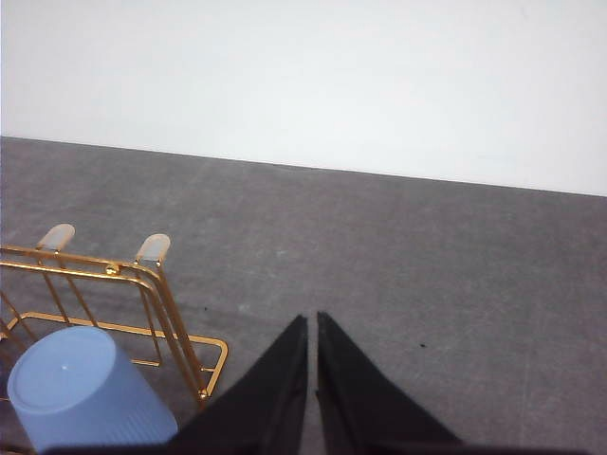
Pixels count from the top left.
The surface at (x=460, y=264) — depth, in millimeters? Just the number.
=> 501
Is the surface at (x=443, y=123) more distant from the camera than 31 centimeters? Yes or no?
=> Yes.
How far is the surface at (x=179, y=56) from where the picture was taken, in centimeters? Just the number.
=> 61.7
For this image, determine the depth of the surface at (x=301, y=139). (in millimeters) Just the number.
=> 649
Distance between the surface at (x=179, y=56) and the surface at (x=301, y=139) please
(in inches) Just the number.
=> 8.2
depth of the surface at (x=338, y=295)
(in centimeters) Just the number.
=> 46.9
